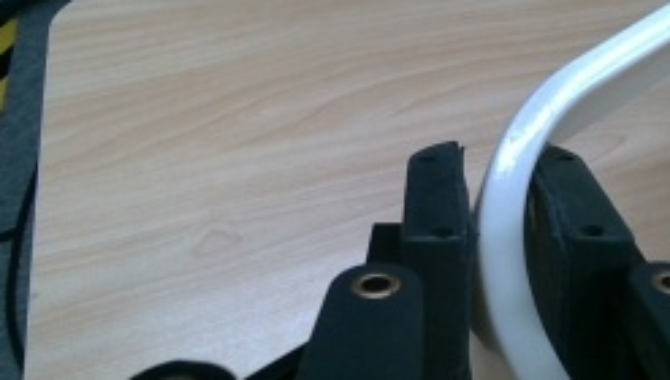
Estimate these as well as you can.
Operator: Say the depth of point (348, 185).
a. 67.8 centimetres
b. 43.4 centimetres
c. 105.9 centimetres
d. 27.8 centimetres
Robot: d.
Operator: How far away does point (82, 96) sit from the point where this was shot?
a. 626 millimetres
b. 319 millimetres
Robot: b.
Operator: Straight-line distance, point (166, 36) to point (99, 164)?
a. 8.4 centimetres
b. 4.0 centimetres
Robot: a.
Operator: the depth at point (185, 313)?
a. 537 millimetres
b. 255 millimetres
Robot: b.
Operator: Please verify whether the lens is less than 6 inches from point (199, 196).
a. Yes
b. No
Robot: b.
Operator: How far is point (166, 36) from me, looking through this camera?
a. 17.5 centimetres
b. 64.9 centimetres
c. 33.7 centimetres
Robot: c.
